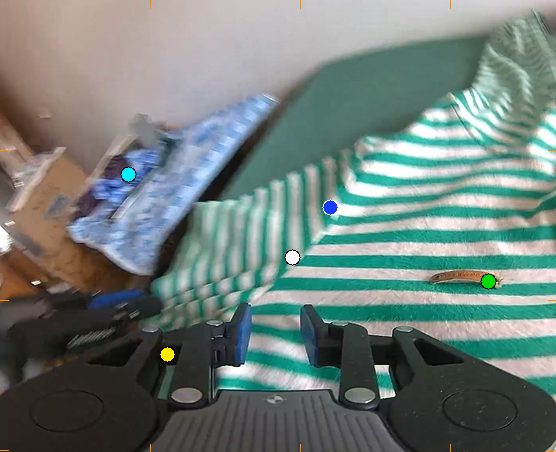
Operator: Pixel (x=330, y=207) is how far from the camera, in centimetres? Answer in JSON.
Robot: {"value_cm": 24.1}
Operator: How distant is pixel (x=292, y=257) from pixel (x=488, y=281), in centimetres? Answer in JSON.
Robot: {"value_cm": 14.3}
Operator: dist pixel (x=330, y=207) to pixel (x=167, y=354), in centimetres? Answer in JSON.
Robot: {"value_cm": 18.8}
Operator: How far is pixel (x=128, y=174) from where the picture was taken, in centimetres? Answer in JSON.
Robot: {"value_cm": 68.7}
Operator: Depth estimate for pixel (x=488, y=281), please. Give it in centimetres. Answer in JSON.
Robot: {"value_cm": 13.2}
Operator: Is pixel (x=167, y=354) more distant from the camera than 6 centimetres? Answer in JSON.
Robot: {"value": true}
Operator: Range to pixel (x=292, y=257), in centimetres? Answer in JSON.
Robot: {"value_cm": 22.7}
